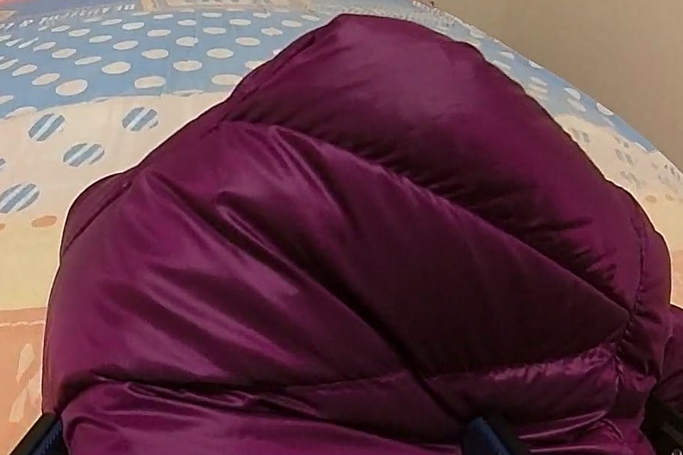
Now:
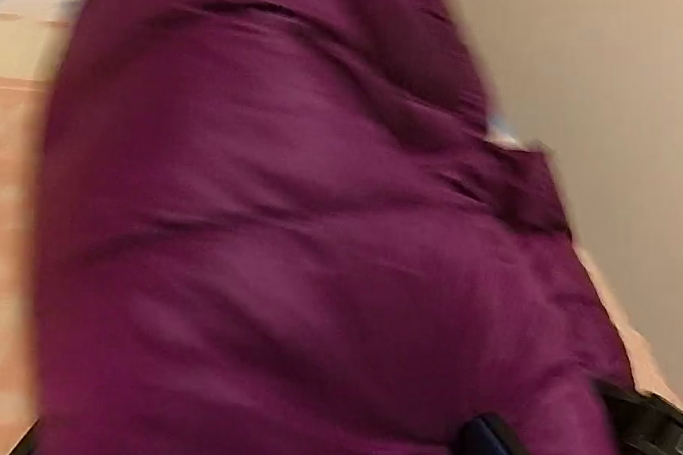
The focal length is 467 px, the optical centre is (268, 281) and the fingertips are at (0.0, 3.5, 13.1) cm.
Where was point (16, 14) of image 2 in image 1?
[55, 215]
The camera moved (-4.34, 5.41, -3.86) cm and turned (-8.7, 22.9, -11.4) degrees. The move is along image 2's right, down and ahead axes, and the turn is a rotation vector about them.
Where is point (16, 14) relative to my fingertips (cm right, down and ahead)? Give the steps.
Match in image 1: (55, 215)
Lens distortion: too large to triangulate
Estimated depth ≈ 20.8 cm
Right of the camera ≈ -14.6 cm
Down from the camera ≈ -15.5 cm
Offset = (right, down, depth) - fingertips = (-14.6, -15.5, 20.8) - (0.0, 3.5, 13.1) = (-14.6, -19.0, 7.7) cm
Between the fingers? no
